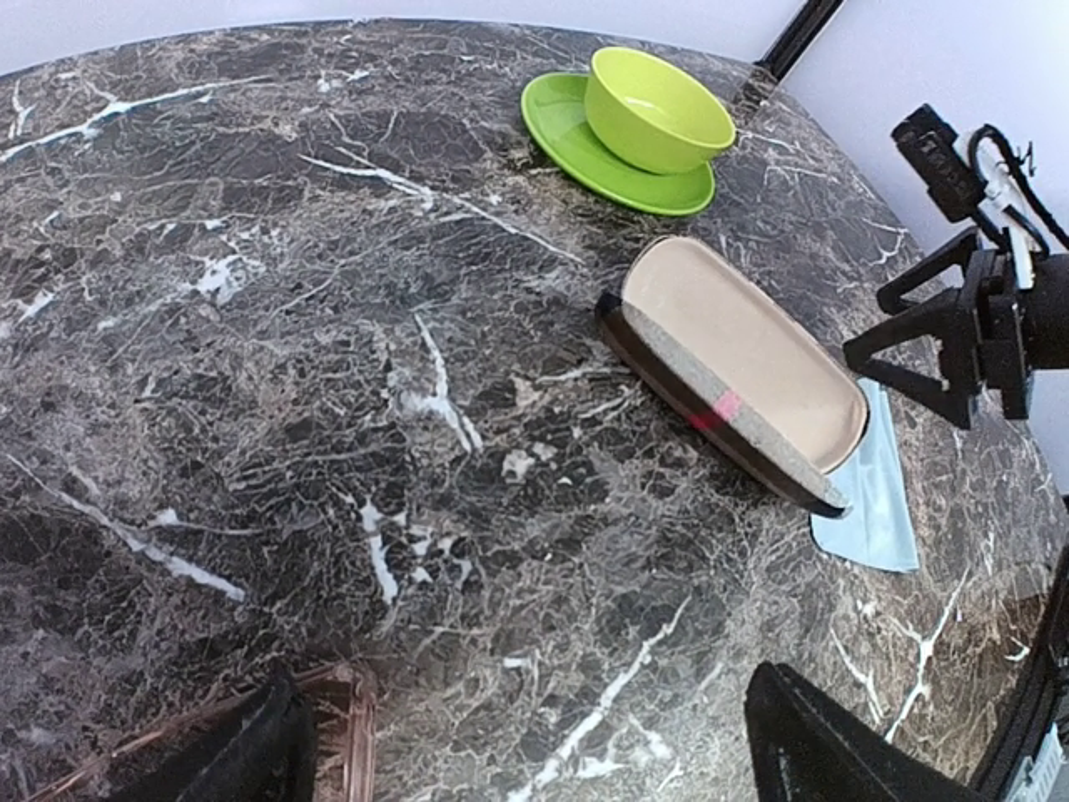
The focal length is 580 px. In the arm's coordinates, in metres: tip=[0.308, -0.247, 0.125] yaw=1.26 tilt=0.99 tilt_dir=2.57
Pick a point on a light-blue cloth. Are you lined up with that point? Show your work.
Light-blue cloth: pixel (874, 535)
Where the gripper would land if lowered straight down: (417, 704)
Gap right in the picture: about 0.271 m
Gap up in the picture: about 0.080 m
Picture right, in the arm's axes = (cos(yaw), sin(yaw)) = (cos(1.26), sin(1.26)) = (0.306, 0.952)
Picture up, in the arm's axes = (-sin(yaw), cos(yaw)) = (-0.952, 0.306)
Move = gap right * picture right + gap up * picture up = 0.271 * (0.306, 0.952) + 0.080 * (-0.952, 0.306) = (0.007, 0.282) m
New position = tip + move = (0.308, -0.247) + (0.007, 0.282) = (0.315, 0.035) m
Length of the move = sqrt(0.007^2 + 0.282^2) = 0.282 m
Lined up (within 0.02 m)? 0.282 >= 0.02, so no
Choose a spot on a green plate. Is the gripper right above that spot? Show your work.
Green plate: pixel (552, 101)
Where the gripper would land if lowered straight down: (417, 704)
Gap right in the picture: about 0.057 m
Gap up in the picture: about 0.365 m
Picture right, in the arm's axes = (cos(yaw), sin(yaw)) = (cos(1.26), sin(1.26)) = (0.306, 0.952)
Picture up, in the arm's axes = (-sin(yaw), cos(yaw)) = (-0.952, 0.306)
Move = gap right * picture right + gap up * picture up = 0.057 * (0.306, 0.952) + 0.365 * (-0.952, 0.306) = (-0.330, 0.166) m
New position = tip + move = (0.308, -0.247) + (-0.330, 0.166) = (-0.022, -0.081) m
Length of the move = sqrt((-0.330)^2 + 0.166^2) = 0.369 m
Lined up (within 0.02 m)? 0.369 >= 0.02, so no
